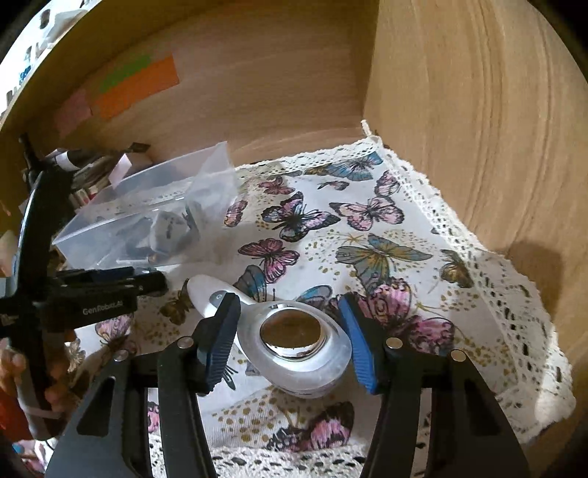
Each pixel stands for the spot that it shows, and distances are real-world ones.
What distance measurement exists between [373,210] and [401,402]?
206 mm

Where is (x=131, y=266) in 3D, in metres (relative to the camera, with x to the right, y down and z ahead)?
(-0.183, 0.026, 0.219)

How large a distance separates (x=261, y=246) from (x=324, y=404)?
149mm

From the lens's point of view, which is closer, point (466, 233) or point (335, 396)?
point (335, 396)

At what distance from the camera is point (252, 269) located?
192mm

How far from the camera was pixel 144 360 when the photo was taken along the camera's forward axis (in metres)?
0.063

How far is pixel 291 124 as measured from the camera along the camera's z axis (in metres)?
0.373

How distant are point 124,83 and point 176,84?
0.129 m

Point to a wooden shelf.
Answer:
(478, 110)

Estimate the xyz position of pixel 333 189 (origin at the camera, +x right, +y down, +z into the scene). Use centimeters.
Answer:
(5.5, -6.5, 26.5)

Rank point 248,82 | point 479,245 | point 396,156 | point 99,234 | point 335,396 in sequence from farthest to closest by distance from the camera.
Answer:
point 248,82 → point 396,156 → point 99,234 → point 479,245 → point 335,396

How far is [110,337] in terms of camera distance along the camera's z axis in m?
0.154

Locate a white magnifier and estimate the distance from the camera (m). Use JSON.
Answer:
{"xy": [294, 346], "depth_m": 0.097}

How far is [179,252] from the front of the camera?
205 millimetres

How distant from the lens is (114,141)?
13.98 inches

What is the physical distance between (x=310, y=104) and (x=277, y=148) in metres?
0.105

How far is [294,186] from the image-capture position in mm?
290

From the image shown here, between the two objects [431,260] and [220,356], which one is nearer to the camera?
[220,356]

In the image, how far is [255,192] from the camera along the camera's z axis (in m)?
0.296
